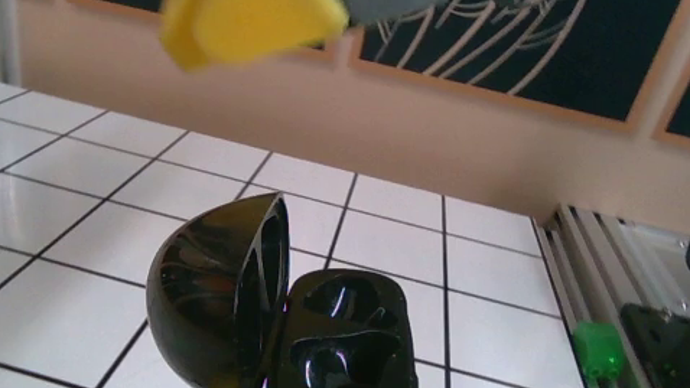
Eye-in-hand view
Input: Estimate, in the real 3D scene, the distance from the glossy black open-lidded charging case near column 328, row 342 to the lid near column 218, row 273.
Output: 0.7 in
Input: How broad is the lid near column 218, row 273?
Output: 0.8 in
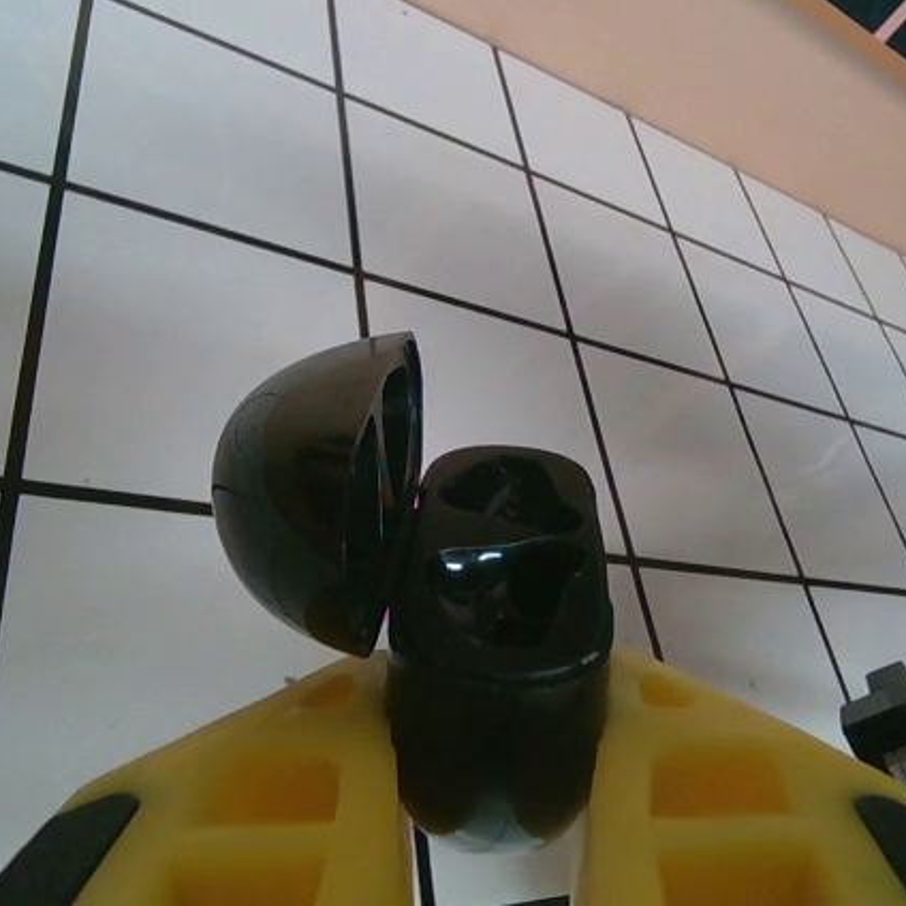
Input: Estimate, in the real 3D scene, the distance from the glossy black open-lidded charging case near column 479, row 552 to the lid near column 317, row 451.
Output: 0.8 in
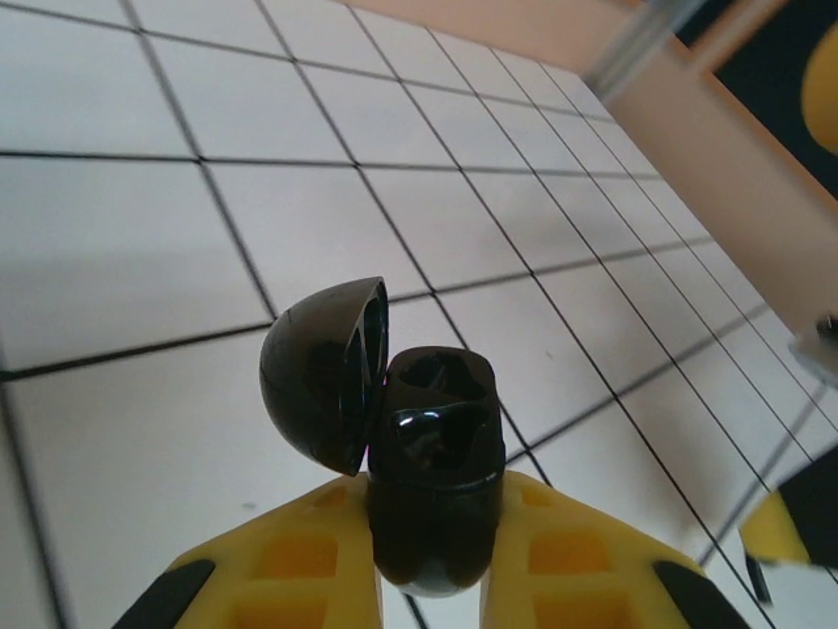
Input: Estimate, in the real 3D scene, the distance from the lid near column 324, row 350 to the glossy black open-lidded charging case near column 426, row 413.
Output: 0.7 in
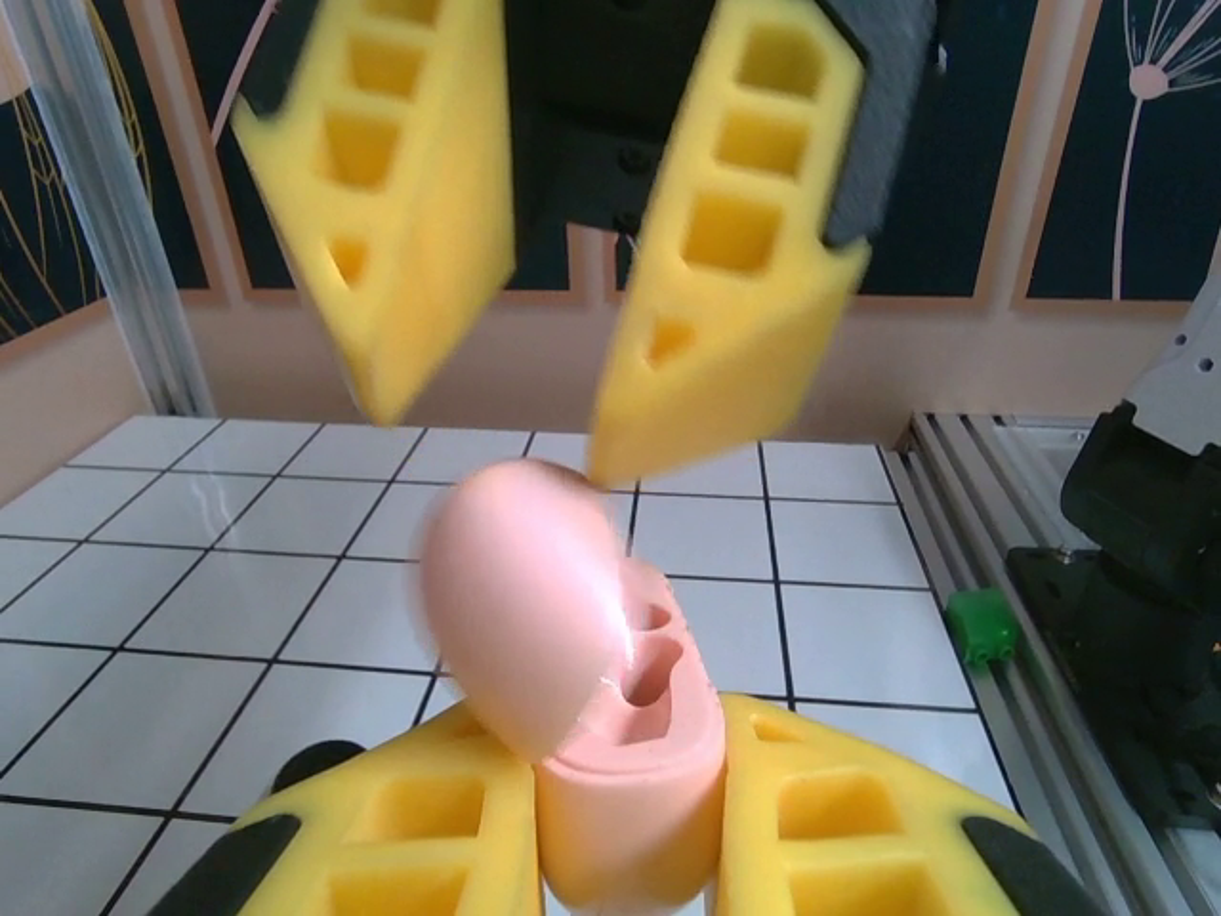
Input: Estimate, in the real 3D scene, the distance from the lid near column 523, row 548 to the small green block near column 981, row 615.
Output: 17.8 in
